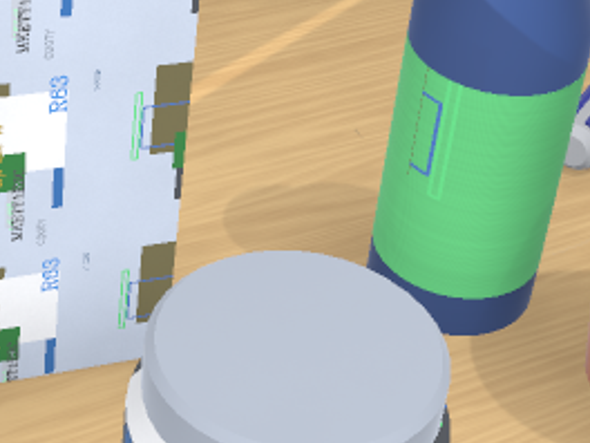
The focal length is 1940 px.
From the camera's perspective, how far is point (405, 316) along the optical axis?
0.425 meters

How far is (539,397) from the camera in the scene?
565mm

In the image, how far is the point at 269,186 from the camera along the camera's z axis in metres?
0.628

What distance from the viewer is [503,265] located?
567 mm
